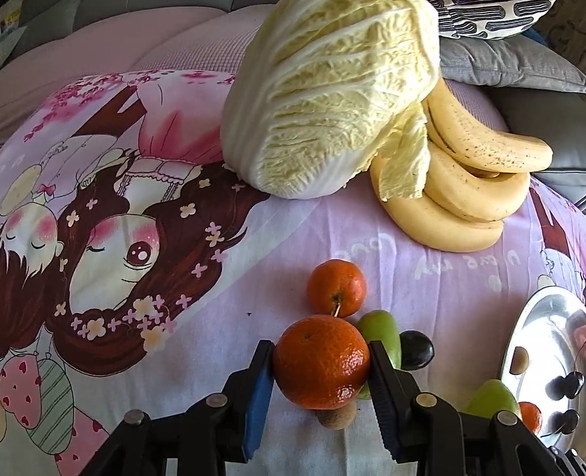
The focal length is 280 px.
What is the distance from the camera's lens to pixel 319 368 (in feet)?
0.30

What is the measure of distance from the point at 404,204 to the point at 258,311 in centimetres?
13.2

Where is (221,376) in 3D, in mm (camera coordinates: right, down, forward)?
(-45, 83, 151)

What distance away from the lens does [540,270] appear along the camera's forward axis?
22.9 cm

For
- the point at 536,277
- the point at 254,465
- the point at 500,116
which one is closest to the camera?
the point at 254,465

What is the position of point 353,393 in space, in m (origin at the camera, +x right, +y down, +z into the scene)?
(0.023, 0.060, 0.094)

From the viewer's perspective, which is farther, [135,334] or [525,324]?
[525,324]

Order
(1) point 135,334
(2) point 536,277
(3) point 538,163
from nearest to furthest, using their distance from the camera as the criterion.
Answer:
(1) point 135,334 < (3) point 538,163 < (2) point 536,277

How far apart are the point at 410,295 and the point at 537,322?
0.523ft

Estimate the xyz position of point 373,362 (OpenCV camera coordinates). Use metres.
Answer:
(0.031, 0.047, 0.096)

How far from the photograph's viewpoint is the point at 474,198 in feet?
0.60

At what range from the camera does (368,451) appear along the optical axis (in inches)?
5.24

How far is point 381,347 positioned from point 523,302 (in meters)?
0.21

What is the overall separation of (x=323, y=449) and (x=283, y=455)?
0.03 m

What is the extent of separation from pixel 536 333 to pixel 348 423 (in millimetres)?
219

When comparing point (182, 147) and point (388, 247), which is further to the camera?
point (182, 147)

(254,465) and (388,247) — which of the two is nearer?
(254,465)

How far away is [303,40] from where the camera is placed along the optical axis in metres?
0.10

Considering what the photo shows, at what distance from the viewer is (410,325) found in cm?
18.1

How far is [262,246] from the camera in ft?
0.65

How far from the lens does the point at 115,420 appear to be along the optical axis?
12.3cm

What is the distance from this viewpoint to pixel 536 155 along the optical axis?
0.17 meters

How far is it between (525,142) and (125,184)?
34.9cm
